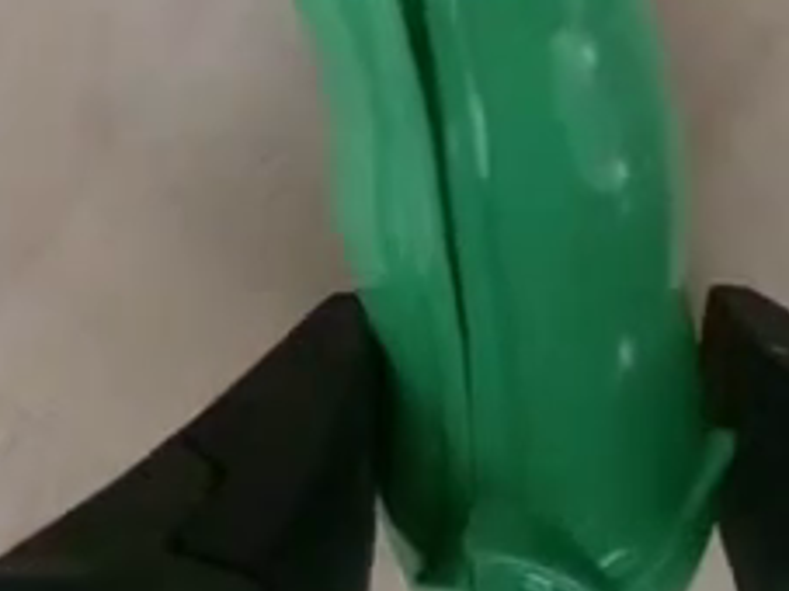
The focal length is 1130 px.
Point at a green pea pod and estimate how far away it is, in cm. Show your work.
Pixel: (488, 33)
Endpoints: (334, 170), (667, 119)
Apparent span = √((667 − 334)² + (170 − 119)²) = 337 px
Real span ≈ 2.5 cm
Distance = focal length × real span / apparent span = 1130 × 2.5 / 337 = 8.4 cm
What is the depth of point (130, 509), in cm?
6.5
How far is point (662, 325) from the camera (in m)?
0.08
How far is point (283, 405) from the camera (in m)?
0.08
